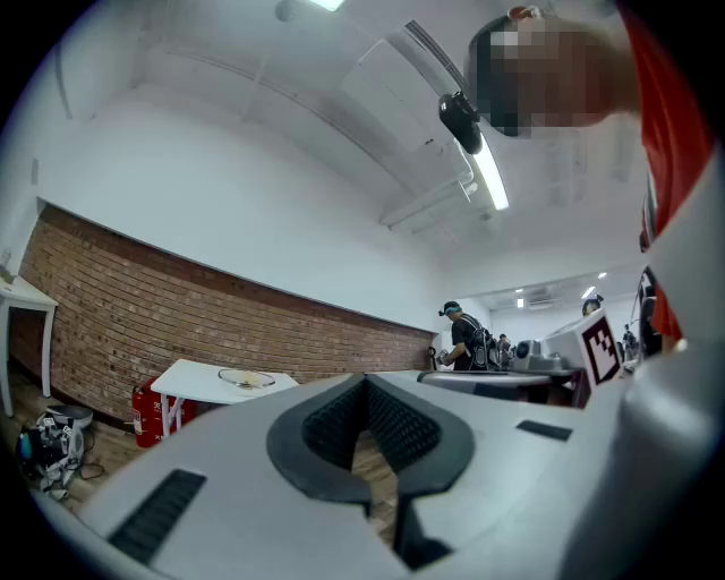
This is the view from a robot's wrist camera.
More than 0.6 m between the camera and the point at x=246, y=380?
Yes
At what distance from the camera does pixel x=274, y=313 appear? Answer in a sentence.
The scene depth at pixel x=274, y=313 is 1.44 m.
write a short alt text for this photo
Fisheye view past a grey and black gripper into a white room with a brick lower wall, white tables and a few people.
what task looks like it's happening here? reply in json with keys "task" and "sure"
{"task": "unclear, the gripper isn't holding anything and someone in red is close by", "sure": false}
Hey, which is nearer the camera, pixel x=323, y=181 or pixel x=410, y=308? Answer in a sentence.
Looking at pixel x=323, y=181 and pixel x=410, y=308, what sits nearer the lens is pixel x=323, y=181.
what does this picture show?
it's a wide fisheye shot from a gripper with black textured fingers, with a person in red at the upper right and others further back in a room with white tables and a brick wall.
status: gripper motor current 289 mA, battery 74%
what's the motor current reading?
289 mA
